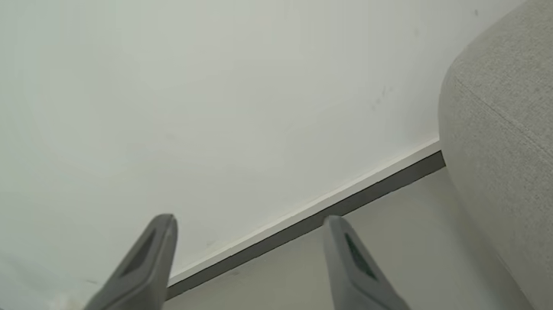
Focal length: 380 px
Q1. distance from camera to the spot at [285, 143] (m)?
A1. 0.754 m

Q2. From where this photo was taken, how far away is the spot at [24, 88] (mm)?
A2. 683 mm

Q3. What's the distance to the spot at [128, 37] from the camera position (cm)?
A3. 64.7 cm

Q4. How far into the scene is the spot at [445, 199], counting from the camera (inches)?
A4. 28.6 in

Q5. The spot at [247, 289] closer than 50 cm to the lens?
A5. No

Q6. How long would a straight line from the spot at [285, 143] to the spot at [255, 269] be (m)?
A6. 0.331 m

